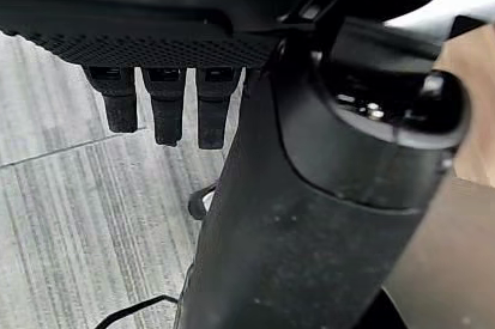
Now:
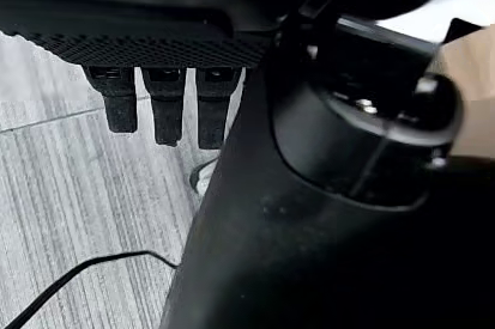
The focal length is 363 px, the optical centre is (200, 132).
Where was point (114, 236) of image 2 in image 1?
[115, 265]
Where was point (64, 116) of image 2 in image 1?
[64, 149]
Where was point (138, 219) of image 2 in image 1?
[138, 247]
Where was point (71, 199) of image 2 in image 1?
[72, 230]
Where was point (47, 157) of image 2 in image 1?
[47, 189]
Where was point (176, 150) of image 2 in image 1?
[174, 175]
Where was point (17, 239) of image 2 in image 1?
[18, 273]
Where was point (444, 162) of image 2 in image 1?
on the gripper
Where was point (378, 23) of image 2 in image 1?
moved
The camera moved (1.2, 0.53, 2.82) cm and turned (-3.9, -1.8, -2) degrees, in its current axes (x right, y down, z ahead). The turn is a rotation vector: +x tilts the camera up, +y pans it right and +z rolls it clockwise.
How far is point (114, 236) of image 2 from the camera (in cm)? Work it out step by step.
In image 1: (115, 265)
Lens distortion: small
Without the rotation = (115, 265) rotated by (3.9, 1.8, 2) degrees = (125, 234)
Disparity in x = 125 − 114 = 11 px
Pixels from centre = 125 − 200 = -75 px
Depth = (focal length × move right − pixels from centre × move ahead) / disparity = (363 × 1.2 − (-75) × 2.82) / 11 = (435.6 − (-211.5)) / 11 = 647.1 / 11 = 58.8 cm
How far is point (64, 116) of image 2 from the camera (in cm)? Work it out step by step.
In image 1: (64, 149)
Lens distortion: small
Without the rotation = (64, 149) rotated by (3.9, 1.8, 2) degrees = (77, 120)
Disparity in x = 77 − 64 = 13 px
Pixels from centre = 77 − 200 = -123 px
Depth = (focal length × move right − pixels from centre × move ahead) / disparity = (363 × 1.2 − (-123) × 2.82) / 13 = (435.6 − (-346.86)) / 13 = 782.46 / 13 = 60.2 cm
